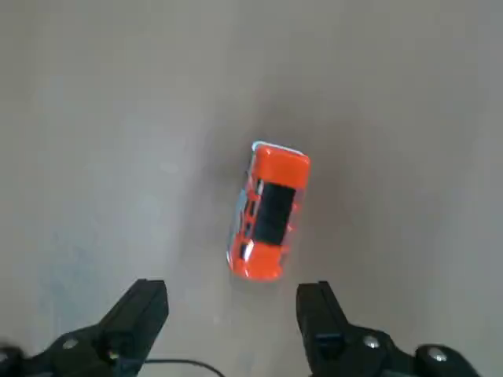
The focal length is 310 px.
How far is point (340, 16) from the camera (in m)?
0.293
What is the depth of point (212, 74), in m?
0.285
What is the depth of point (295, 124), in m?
0.298
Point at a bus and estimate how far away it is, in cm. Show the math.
Pixel: (270, 210)
Edges: (249, 279), (284, 147)
Span in pixels = sqrt((284 - 249)**2 + (279 - 147)**2) = 137 px
True span ~ 11.6 cm
Distance from the camera = focal length * true span / span in pixels = 310 * 11.6 / 137 = 26.2 cm
